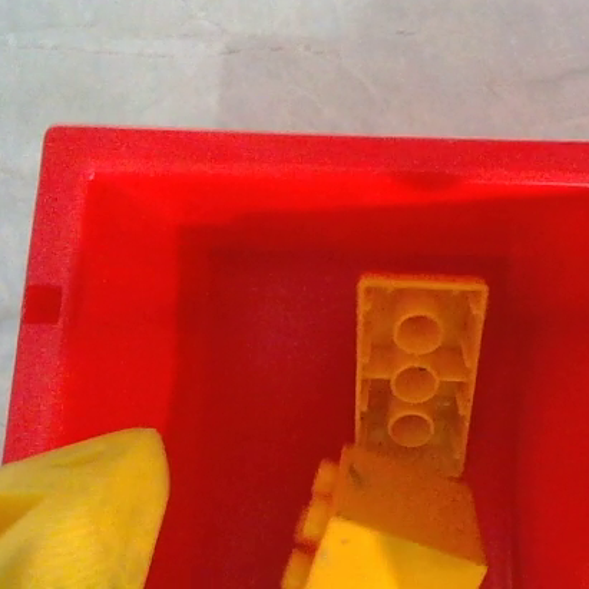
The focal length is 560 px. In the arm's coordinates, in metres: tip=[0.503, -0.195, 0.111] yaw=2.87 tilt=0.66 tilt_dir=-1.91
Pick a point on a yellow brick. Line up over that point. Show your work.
Yellow brick: pixel (420, 376)
Where the gripper would land: (368, 423)
Gap right in the image ≈ 0.013 m
Gap up in the image ≈ 0.013 m
Image right, in the arm's axes = (cos(yaw), sin(yaw)) = (cos(2.87), sin(2.87)) = (-0.963, 0.268)
Image up, in the arm's axes = (-sin(yaw), cos(yaw)) = (-0.268, -0.963)
Move = gap right · image right + gap up · image up = 0.013 · (-0.963, 0.268) + 0.013 · (-0.268, -0.963) = (-0.016, -0.009) m
New position = tip + move = (0.503, -0.195) + (-0.016, -0.009) = (0.487, -0.204) m
Length of the move = √((-0.016)² + (-0.009)²) = 0.018 m
Lined up to begin with (within 0.02 m)? 0.018 < 0.02, so yes
